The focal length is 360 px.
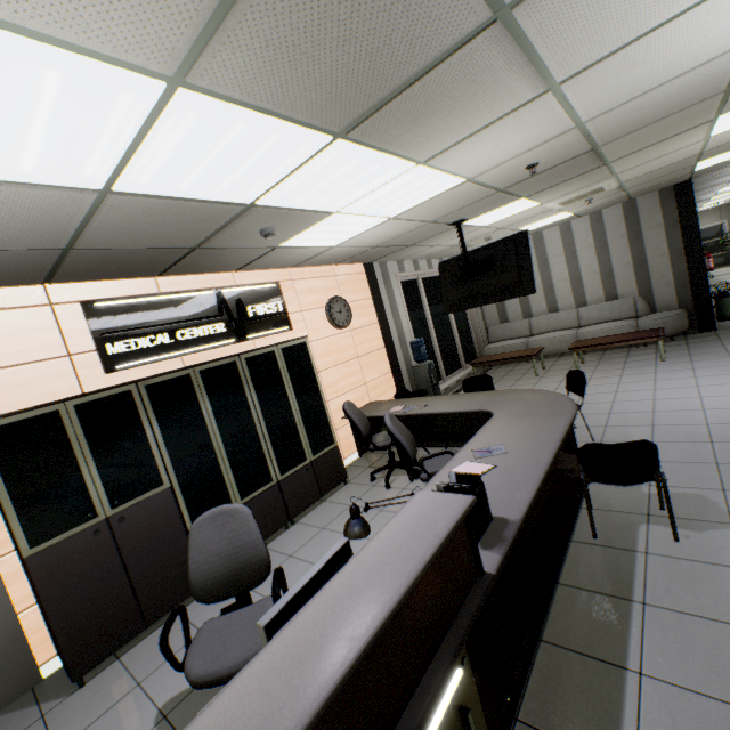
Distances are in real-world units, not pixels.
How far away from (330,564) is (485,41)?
2.53 metres

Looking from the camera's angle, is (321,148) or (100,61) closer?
(100,61)

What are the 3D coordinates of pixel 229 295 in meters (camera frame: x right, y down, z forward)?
(-1.78, -0.91, 4.80)

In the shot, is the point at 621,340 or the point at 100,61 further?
the point at 621,340

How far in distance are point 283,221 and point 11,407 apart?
2878 mm

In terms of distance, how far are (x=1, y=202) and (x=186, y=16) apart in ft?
5.15

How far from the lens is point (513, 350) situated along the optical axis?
9945 mm

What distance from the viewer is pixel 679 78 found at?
2699 millimetres

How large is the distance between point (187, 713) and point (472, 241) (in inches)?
329

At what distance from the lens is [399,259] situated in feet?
25.7

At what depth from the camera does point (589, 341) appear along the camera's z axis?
7.87m

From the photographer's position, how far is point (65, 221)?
2.35 m

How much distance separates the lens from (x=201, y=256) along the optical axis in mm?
3826

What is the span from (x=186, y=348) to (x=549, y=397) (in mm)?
4275

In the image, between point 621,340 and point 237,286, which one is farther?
point 621,340

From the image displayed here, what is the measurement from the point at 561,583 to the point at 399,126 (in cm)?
331

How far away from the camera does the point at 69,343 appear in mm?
3512

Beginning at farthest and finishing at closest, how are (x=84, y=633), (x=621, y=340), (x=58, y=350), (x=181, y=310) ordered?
(x=621, y=340) > (x=181, y=310) > (x=58, y=350) > (x=84, y=633)

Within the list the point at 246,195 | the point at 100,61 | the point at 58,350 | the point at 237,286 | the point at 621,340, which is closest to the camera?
the point at 100,61

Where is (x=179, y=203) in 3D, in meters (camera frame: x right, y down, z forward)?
(-1.28, -1.12, 2.52)

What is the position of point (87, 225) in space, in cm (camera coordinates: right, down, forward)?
(-190, -96, 250)

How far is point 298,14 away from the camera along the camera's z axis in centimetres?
132

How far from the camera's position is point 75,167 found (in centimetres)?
183
